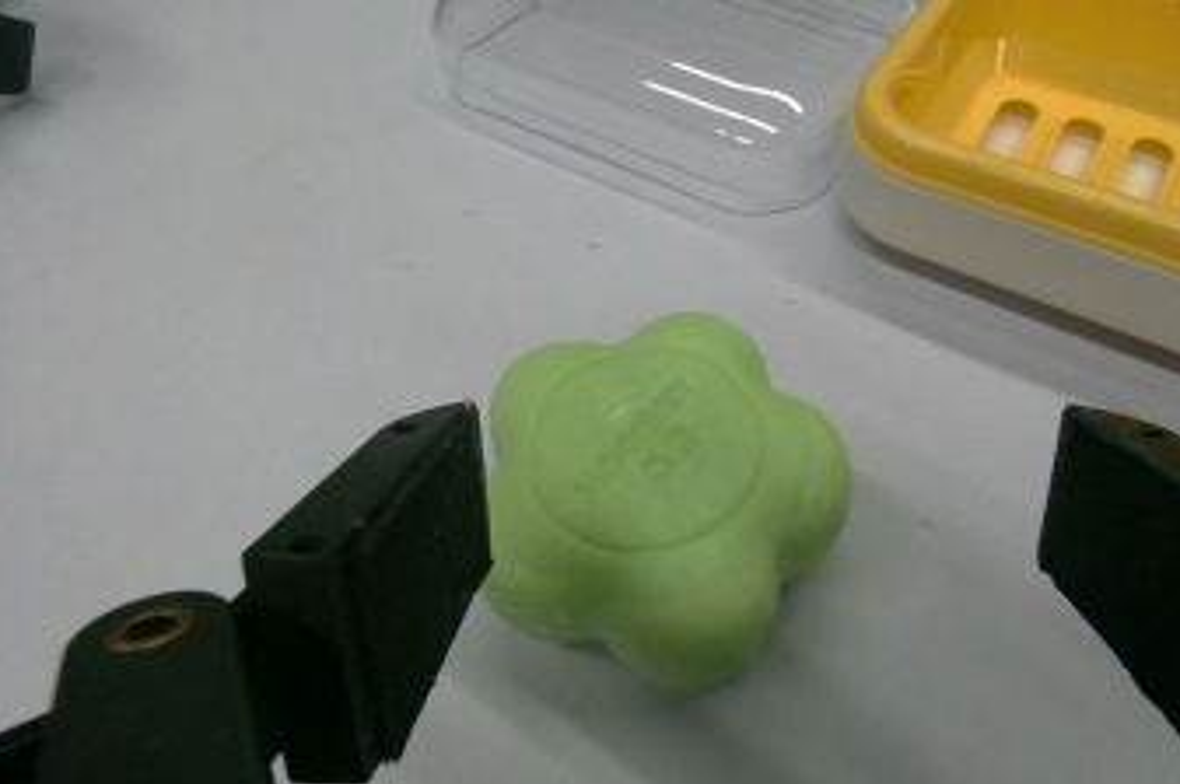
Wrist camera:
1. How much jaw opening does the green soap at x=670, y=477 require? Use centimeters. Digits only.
6.0
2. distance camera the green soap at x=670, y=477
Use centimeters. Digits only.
11.8
